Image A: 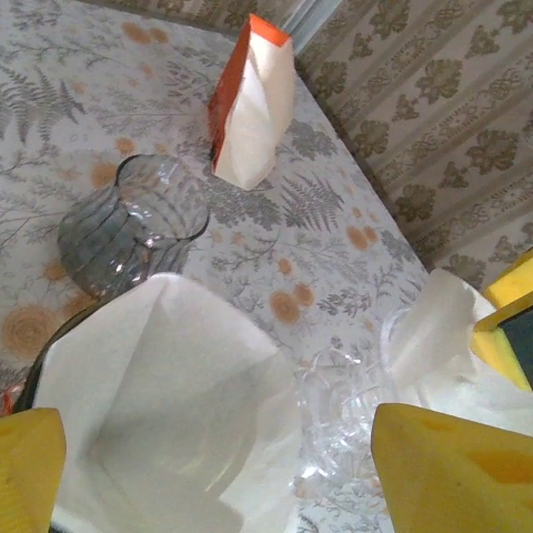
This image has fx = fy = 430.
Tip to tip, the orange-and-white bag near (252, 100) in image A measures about 178 millimeters.
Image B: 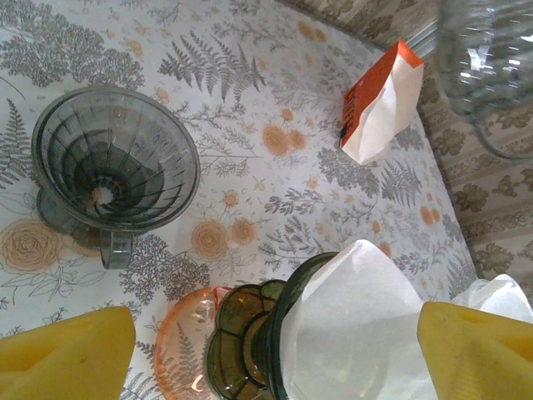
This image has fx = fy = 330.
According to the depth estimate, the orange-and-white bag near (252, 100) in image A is 461 millimeters from the camera.
